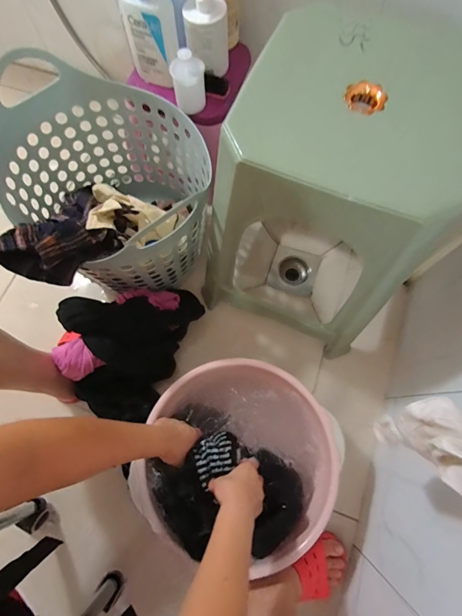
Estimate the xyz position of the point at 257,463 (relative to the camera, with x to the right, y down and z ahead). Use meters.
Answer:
(0.047, 0.285, 0.604)

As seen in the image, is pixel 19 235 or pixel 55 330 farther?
pixel 55 330

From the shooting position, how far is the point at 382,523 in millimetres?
617

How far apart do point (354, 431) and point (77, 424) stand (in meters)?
0.604

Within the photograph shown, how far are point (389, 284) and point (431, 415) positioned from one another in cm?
23.7

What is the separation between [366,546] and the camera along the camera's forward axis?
0.634m

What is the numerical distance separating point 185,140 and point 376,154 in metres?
0.380

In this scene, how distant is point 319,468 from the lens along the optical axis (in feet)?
2.104

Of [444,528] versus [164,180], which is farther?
[164,180]

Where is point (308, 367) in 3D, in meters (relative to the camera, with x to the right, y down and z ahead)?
(0.184, 0.141, 0.785)

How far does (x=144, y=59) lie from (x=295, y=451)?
0.844 m

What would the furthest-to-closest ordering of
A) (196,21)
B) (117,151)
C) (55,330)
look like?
(55,330) → (117,151) → (196,21)

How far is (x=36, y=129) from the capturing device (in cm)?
66.4

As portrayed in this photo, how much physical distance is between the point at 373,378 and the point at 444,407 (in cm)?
49.6

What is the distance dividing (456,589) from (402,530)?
0.453 ft

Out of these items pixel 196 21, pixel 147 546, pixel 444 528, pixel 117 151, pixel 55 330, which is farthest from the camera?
pixel 55 330

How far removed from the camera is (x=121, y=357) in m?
0.696

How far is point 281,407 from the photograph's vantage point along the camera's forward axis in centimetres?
65.1

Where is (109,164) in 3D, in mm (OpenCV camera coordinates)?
(-307, -363, 830)

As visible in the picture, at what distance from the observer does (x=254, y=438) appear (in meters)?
0.656

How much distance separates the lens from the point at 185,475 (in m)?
0.589

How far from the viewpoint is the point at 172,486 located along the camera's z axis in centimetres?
58.6

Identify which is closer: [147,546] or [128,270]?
[128,270]
